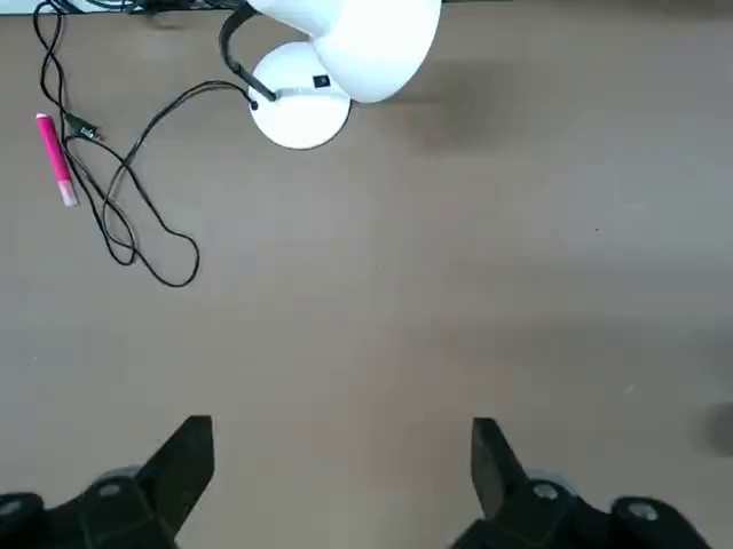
Q1. How big is the gap between the gripper tips and the white lamp near (368,46)? Give it in metres.
A1. 0.267

